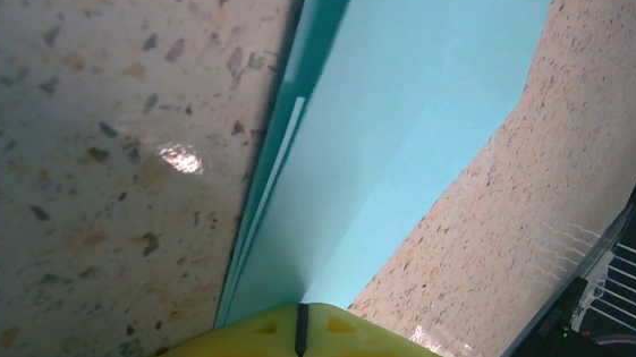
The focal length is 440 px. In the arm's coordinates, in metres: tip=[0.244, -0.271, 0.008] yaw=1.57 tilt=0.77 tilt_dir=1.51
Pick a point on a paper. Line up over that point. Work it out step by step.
Paper: pixel (424, 71)
Going straight down, the gripper lands at: (292, 319)
Gap right in the picture ≈ 0.035 m
Gap up in the picture ≈ 0.048 m
Picture right, in the arm's axes = (cos(yaw), sin(yaw)) = (cos(1.57), sin(1.57)) = (0.001, 1.000)
Picture up, in the arm's axes = (-sin(yaw), cos(yaw)) = (-1.000, 0.001)
Move = gap right × picture right + gap up × picture up = 0.035 × (0.001, 1.000) + 0.048 × (-1.000, 0.001) = (-0.048, 0.035) m
Target = tip + move = (0.244, -0.271) + (-0.048, 0.035) = (0.196, -0.236) m
Length of the move = √((-0.048)² + 0.035²) = 0.059 m
Lined up before moving (within 0.02 m)? 0.059 ≥ 0.02, so no
